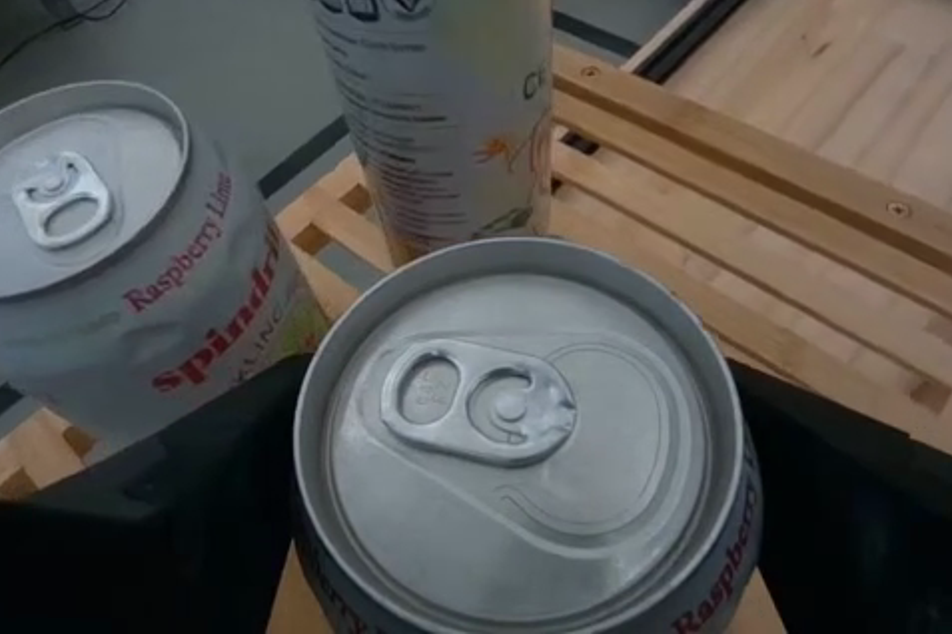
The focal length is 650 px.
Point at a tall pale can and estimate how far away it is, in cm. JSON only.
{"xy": [422, 54], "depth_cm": 13.3}
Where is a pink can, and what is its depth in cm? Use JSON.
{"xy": [521, 437], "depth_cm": 8.1}
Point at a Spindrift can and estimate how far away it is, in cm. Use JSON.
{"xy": [76, 258], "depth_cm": 11.1}
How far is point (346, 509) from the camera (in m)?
0.08
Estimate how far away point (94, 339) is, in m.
0.11
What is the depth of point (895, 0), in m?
0.57
